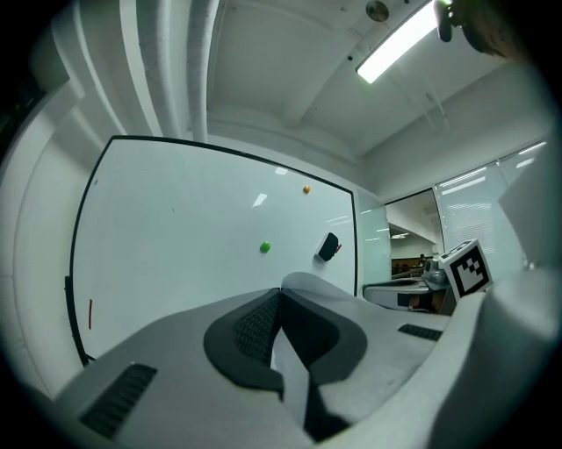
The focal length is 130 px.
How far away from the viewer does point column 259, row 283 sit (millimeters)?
Point column 259, row 283 sits about 404 millimeters away.
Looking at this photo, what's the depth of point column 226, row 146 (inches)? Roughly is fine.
It's 49 inches away.
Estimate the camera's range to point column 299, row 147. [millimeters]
Depth: 1814 millimeters.
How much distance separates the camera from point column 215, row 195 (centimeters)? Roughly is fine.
Around 40 centimeters.
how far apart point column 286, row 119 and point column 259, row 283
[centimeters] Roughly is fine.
Somewhere around 221 centimeters.
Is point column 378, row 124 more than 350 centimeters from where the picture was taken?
No
